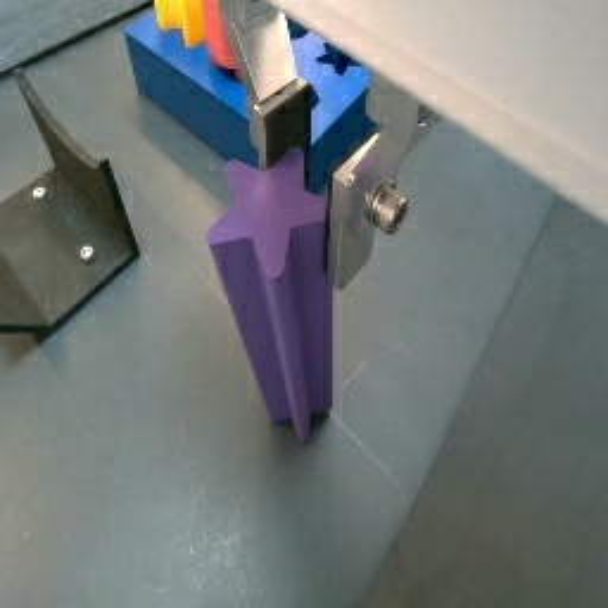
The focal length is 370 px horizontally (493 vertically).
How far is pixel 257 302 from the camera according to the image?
6.35 inches

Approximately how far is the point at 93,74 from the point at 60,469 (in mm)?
344

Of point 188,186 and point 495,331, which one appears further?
point 188,186

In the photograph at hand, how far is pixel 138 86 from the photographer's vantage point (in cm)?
40.5

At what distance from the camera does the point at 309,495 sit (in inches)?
9.12

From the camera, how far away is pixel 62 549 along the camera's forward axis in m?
0.213

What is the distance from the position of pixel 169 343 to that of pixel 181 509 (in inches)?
3.58

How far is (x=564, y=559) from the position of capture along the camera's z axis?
0.158 metres

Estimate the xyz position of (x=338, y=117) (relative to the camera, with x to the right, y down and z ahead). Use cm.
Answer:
(3.6, -12.2, 32.2)

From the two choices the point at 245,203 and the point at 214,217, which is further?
the point at 214,217

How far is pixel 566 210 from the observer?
12.94 inches

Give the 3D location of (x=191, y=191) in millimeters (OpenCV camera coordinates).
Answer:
(-99, -79, 344)

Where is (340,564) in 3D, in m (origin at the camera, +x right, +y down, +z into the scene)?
(0.026, 0.114, 0.216)

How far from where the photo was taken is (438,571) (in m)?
0.188

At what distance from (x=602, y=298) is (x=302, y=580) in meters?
0.233

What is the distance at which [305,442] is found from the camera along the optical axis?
0.246m

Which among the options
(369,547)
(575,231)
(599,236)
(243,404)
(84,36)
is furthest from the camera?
(84,36)

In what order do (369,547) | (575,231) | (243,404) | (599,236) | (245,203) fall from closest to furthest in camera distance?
1. (245,203)
2. (369,547)
3. (243,404)
4. (599,236)
5. (575,231)

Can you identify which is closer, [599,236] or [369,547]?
[369,547]

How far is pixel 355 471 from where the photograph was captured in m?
0.239

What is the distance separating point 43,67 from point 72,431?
352 mm

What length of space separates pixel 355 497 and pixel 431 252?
0.573 ft

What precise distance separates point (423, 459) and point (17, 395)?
0.278 metres
